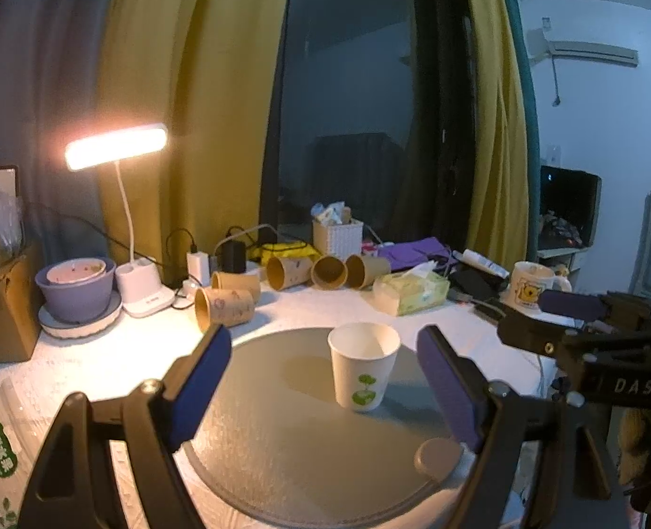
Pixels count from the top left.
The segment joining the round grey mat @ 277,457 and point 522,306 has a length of 0.516 m.
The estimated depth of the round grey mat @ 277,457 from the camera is 0.223 m.
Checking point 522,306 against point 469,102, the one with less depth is point 522,306.
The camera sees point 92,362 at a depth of 0.291 m.
